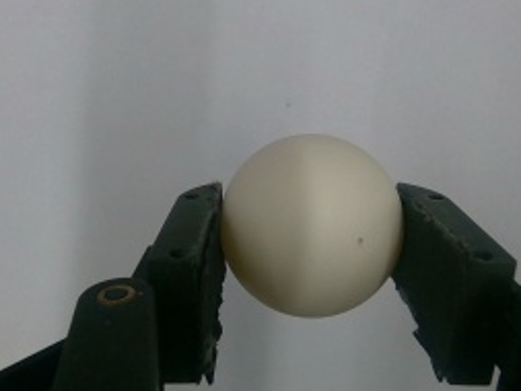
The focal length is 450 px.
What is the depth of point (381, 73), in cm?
21.0
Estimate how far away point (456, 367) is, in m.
0.067
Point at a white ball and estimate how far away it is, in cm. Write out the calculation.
Pixel: (309, 206)
Endpoints: (221, 225), (400, 225)
Apparent size = 400 - 221 = 179 px
True size ≈ 3.3 cm
Depth = focal length * true size / apparent size = 450 * 3.3 / 179 = 8.3 cm
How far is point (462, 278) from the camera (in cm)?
6.3
